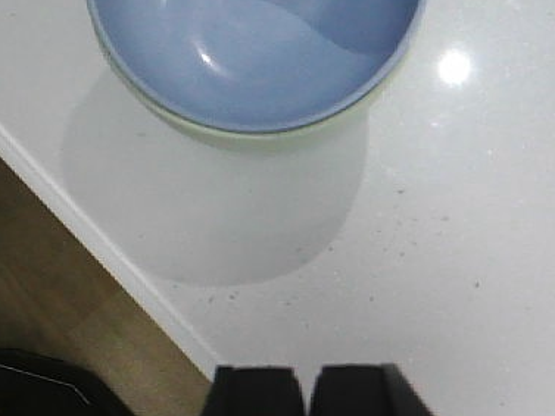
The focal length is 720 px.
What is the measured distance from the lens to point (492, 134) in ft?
1.120

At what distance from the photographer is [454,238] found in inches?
12.75

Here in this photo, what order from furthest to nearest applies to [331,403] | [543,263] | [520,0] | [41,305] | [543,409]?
[41,305] → [520,0] → [543,263] → [543,409] → [331,403]

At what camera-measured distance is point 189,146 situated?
0.340 m

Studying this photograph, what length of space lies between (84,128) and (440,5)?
0.185m

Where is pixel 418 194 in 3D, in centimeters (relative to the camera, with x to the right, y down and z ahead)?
(6.5, -0.6, 33.1)

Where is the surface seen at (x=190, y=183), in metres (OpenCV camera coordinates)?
(-0.040, -0.011, 0.334)

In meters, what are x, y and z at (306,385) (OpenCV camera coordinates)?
(0.012, 0.075, 0.302)

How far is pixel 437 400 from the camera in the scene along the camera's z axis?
11.82 inches

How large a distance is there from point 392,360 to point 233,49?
158 millimetres

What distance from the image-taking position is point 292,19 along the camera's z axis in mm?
340

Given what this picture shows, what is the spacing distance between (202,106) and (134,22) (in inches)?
1.76

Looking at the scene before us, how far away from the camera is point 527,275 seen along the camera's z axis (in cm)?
31.8

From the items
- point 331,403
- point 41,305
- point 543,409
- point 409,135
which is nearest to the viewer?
point 331,403

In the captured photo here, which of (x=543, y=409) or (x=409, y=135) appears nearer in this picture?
(x=543, y=409)

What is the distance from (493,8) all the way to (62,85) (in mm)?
215

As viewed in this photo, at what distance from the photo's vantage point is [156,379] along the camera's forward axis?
0.974 m

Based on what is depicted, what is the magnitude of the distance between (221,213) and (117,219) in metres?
0.047

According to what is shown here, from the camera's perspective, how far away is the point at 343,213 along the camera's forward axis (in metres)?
0.328

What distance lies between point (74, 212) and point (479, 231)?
183 mm

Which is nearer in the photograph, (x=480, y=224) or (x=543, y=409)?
(x=543, y=409)

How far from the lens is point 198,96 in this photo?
0.323 metres

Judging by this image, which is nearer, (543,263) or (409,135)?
(543,263)
